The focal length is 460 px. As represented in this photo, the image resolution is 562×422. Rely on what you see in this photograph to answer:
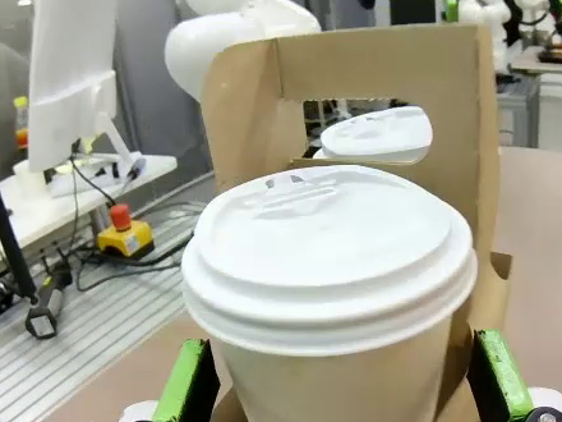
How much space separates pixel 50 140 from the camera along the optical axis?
2.452 feet

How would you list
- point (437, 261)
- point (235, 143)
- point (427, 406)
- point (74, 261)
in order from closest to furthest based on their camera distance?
point (437, 261)
point (427, 406)
point (235, 143)
point (74, 261)

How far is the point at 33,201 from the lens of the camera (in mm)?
968

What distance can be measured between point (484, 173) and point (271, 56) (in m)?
0.103

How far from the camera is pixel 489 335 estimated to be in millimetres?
128

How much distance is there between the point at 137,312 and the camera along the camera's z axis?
697 millimetres

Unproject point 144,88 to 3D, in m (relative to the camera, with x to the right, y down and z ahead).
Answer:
(-1.103, -0.981, 3.571)

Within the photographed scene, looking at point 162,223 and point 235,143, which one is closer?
point 235,143

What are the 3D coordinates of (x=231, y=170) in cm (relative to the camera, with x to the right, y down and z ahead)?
(-2.1, -1.7, 19.8)

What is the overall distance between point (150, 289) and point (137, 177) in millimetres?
327

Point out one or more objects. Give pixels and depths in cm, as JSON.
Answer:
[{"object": "brown cardboard carrier", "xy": [354, 70], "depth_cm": 18.1}, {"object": "cup", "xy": [328, 292], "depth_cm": 10.0}]

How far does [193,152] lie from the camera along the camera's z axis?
13.475 feet

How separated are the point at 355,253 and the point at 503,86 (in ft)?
7.296

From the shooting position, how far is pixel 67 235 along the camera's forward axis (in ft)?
2.925

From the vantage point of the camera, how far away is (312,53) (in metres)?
0.189

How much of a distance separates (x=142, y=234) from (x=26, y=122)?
49.5 centimetres

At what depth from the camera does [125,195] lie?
3.376 feet

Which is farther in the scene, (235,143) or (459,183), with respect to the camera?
(235,143)
